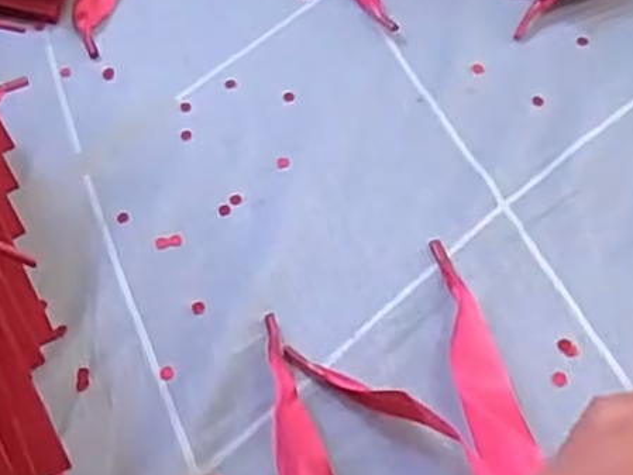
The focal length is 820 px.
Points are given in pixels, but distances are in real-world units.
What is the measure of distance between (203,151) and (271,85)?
0.049 metres

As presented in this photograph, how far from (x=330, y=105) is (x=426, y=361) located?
13.6 cm

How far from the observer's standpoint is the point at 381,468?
0.949ft

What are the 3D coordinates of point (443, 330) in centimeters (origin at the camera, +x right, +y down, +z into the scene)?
(4.8, 3.6, 31.5)

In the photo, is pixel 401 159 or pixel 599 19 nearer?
pixel 401 159

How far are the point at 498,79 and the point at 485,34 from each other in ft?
0.100

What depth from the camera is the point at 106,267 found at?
1.096 feet

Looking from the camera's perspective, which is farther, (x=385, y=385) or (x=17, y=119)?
(x=17, y=119)

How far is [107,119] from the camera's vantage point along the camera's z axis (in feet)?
1.248

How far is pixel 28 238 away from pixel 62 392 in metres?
0.074

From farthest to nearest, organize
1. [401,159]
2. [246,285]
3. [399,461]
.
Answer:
[401,159]
[246,285]
[399,461]

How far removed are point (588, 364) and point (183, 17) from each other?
255 mm

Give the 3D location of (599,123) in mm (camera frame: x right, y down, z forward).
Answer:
(125, -50, 370)

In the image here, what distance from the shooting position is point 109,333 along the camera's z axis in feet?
1.044

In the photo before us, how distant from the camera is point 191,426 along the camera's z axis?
29.4 cm

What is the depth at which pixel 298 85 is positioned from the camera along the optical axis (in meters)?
0.389

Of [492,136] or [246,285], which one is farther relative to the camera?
[492,136]

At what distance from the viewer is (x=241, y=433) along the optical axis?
29.4cm

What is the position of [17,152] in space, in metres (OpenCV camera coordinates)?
(-0.136, -0.038, 0.367)

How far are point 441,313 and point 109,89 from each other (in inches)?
7.60

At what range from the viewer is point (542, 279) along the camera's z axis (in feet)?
1.084

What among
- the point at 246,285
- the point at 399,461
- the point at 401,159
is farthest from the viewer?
the point at 401,159

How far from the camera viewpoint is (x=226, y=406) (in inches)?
11.81
